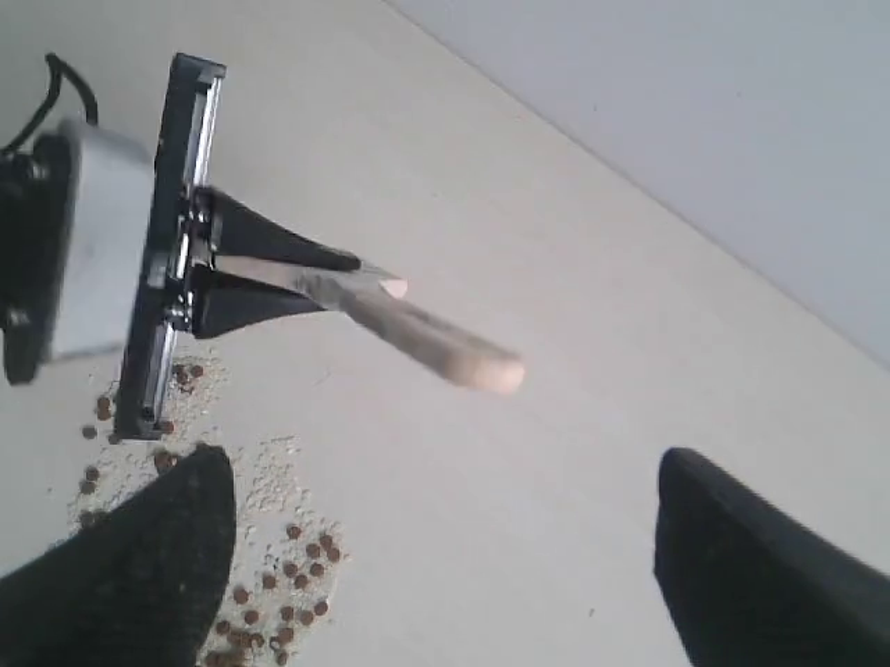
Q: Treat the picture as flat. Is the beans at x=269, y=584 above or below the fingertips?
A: below
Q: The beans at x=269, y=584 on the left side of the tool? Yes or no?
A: yes
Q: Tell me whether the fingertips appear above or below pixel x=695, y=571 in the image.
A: above
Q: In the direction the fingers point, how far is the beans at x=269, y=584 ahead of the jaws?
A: 22.7 centimeters
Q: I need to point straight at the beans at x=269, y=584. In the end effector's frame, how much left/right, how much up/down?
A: left: 10.2 centimeters, down: 22.4 centimeters
